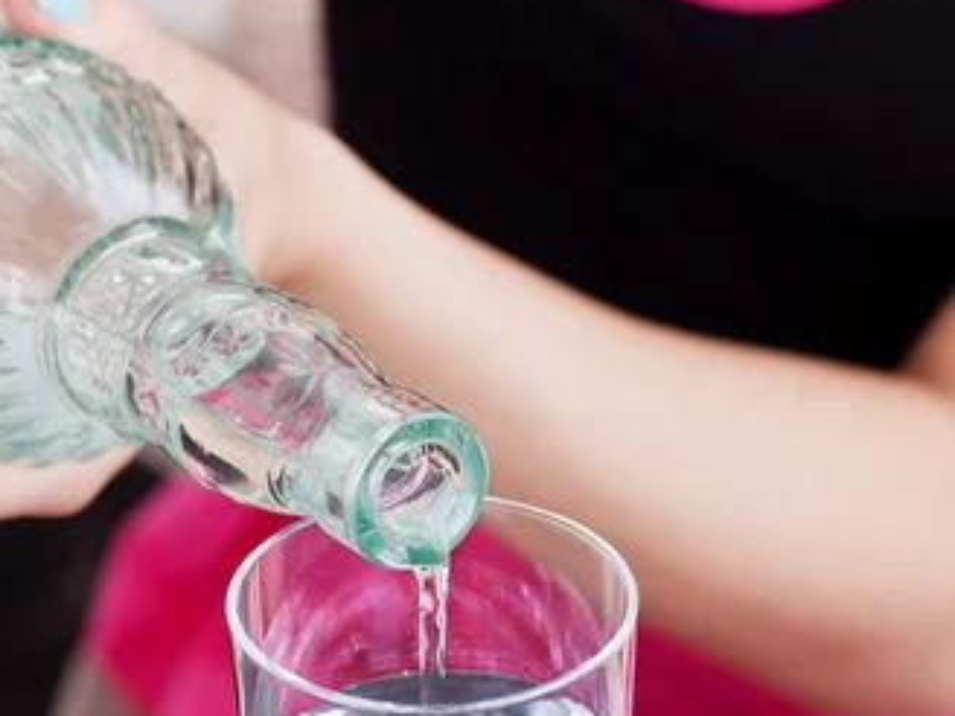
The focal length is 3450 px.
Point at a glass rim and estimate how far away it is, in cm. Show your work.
Location: (464, 708)
Endpoints: (231, 635), (639, 606)
Size in the image = sqrt((639 - 231)^2 + (635 - 606)^2) = 409 px
True size ≈ 7.4 cm
Depth = focal length * true size / size in the image = 3450 * 7.4 / 409 = 62.4 cm
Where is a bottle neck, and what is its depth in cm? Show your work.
Location: (260, 397)
Endpoints: (68, 280), (470, 525)
Size in the image = sqrt((470 - 68)^2 + (525 - 280)^2) = 471 px
True size ≈ 8.7 cm
Depth = focal length * true size / size in the image = 3450 * 8.7 / 471 = 63.7 cm
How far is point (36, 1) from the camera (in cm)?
74.8
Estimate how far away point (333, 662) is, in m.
0.67
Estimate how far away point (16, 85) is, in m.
0.72
